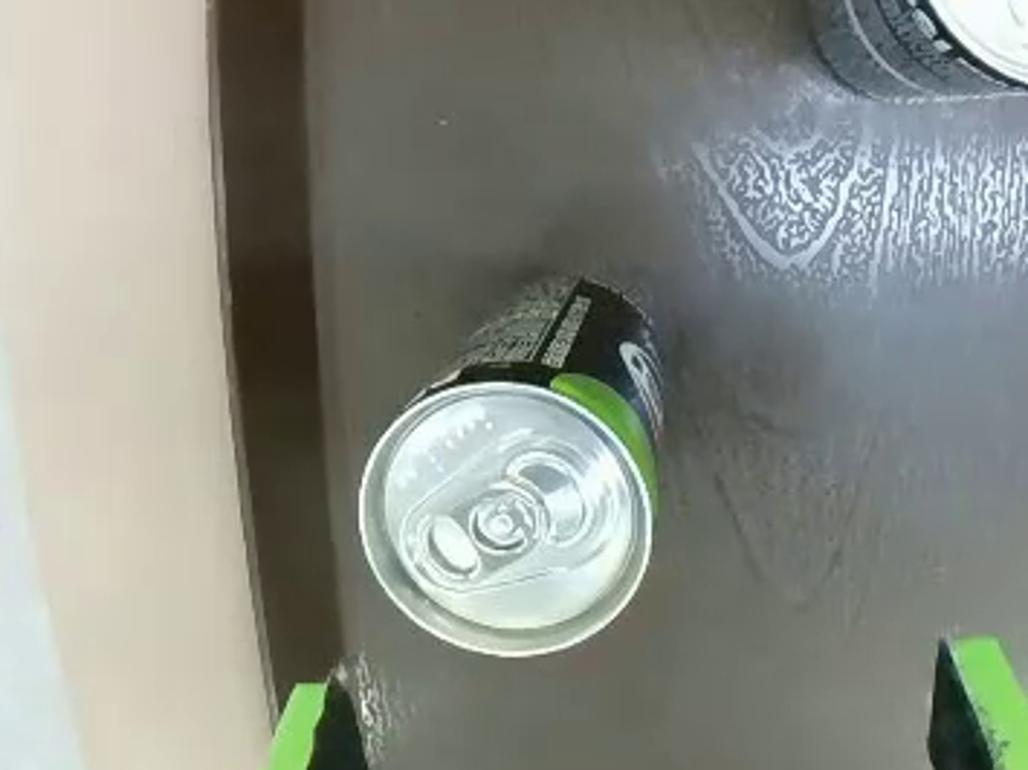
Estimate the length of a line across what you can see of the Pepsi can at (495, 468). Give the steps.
True size ≈ 5.0 cm
Opposite edges: (366, 468), (655, 468)
Size in the image = 655 - 366 = 289 px
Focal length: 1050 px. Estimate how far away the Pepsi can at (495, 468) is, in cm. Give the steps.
Depth = focal length × true size / size in the image = 1050 × 5.0 / 289 = 18.2 cm
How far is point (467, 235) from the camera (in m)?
0.287
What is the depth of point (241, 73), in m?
0.262
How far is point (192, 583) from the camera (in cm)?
32.3
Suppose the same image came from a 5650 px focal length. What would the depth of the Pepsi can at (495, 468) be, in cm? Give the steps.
Depth = focal length × true size / size in the image = 5650 × 5.0 / 289 = 97.8 cm
